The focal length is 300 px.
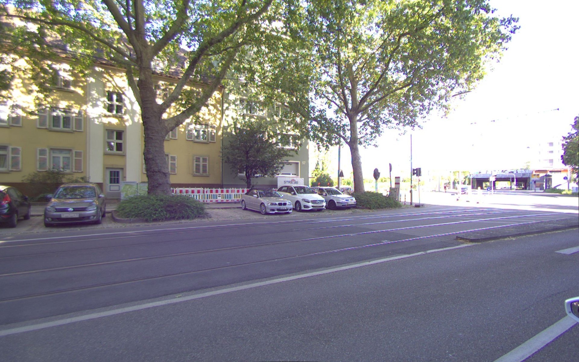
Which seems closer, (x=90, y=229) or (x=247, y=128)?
(x=90, y=229)

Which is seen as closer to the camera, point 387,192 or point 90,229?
point 90,229

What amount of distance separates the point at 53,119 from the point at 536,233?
2867 cm

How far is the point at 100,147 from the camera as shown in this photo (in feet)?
74.9

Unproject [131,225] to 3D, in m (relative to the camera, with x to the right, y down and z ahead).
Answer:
(-5.72, 1.46, 10.57)

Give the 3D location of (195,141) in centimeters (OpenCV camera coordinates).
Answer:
(-871, -364, 2696)

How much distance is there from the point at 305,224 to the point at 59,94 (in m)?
22.0

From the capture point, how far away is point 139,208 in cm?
1270

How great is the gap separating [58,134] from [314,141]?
18981 millimetres

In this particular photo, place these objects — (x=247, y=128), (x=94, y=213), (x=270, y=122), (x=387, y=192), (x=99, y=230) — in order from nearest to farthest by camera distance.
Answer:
(x=99, y=230) → (x=94, y=213) → (x=387, y=192) → (x=247, y=128) → (x=270, y=122)

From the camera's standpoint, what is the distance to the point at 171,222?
37.8 feet

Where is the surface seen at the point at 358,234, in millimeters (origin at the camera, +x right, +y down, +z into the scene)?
(1895, 1402, 8387)

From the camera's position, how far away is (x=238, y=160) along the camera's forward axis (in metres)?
28.9

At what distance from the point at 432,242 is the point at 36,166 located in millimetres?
25468

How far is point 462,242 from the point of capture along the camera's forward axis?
7.44 meters

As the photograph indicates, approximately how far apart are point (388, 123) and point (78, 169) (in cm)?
2783

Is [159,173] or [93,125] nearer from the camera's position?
[159,173]

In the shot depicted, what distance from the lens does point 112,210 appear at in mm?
13938

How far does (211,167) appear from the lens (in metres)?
27.7

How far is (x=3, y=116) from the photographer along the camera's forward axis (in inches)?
798

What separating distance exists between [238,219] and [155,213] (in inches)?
145

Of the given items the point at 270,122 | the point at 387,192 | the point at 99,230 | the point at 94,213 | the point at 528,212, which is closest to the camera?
the point at 99,230

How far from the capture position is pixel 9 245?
22.3 feet
